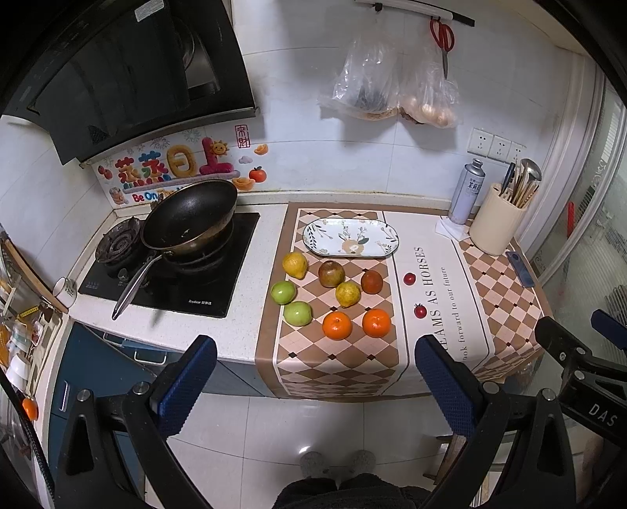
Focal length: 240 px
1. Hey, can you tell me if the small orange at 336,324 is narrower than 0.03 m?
no
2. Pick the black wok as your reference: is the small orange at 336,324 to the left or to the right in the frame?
right
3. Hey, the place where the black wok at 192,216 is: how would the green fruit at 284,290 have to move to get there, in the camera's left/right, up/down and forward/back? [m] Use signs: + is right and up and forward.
[-0.328, +0.218, +0.158]
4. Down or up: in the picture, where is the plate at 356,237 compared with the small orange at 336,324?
up
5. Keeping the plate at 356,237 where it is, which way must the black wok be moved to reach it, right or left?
right
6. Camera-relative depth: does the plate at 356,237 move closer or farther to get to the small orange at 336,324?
closer
